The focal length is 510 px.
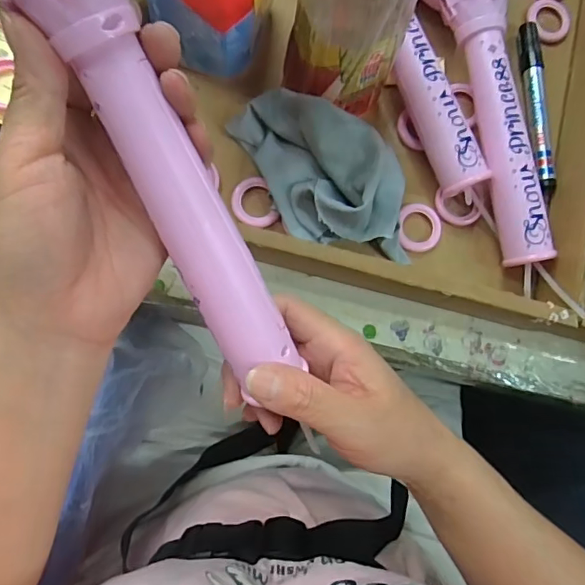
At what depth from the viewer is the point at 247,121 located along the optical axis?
37.0 cm

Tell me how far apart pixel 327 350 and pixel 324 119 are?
172 mm

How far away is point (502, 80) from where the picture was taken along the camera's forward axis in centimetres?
36.9

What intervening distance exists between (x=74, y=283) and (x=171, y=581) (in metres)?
0.17

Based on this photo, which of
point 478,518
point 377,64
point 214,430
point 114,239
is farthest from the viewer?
point 214,430

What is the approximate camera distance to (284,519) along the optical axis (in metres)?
0.38

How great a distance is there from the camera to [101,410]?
1.072 feet

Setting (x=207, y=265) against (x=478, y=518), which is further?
(x=478, y=518)

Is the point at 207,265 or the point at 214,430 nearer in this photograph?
the point at 207,265

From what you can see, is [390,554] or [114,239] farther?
[390,554]

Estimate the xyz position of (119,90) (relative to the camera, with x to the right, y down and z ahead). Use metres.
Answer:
(-0.066, -0.077, 0.193)

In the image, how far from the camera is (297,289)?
37.8 cm

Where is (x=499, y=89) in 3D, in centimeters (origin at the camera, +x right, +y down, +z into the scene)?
(15.1, -14.8, 37.0)

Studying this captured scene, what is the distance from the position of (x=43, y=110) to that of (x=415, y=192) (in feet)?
0.92

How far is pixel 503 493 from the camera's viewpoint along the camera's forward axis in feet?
0.93

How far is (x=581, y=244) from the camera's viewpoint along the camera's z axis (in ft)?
1.16

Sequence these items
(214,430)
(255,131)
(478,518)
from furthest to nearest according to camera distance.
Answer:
(214,430) > (255,131) > (478,518)

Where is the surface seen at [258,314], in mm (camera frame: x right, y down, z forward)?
(-16, 10, 242)

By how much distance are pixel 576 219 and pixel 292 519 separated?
0.30 metres

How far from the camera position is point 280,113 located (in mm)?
364

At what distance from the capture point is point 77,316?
0.688ft

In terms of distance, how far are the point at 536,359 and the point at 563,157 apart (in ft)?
0.52

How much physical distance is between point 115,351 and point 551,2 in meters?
0.45
